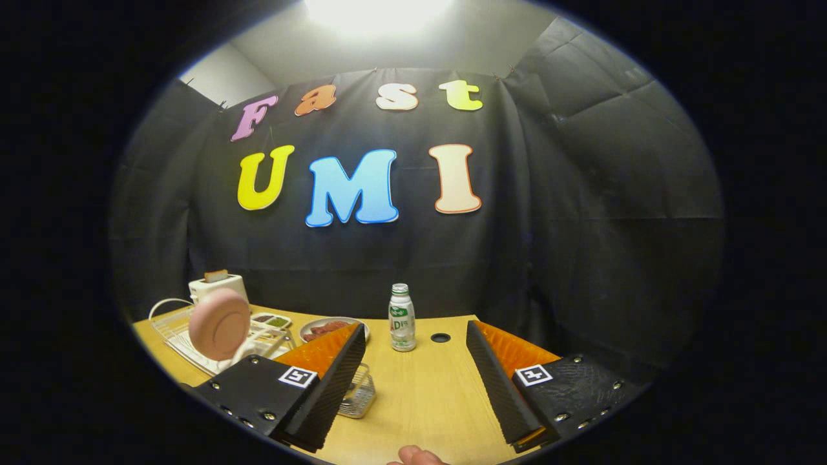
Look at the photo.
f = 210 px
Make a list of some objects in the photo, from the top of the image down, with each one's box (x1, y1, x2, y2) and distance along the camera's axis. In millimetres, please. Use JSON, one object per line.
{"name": "yellow letter U", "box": [238, 145, 295, 211], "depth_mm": 667}
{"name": "blue letter M", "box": [306, 149, 399, 227], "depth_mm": 695}
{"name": "white green bottle", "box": [388, 284, 416, 351], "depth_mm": 440}

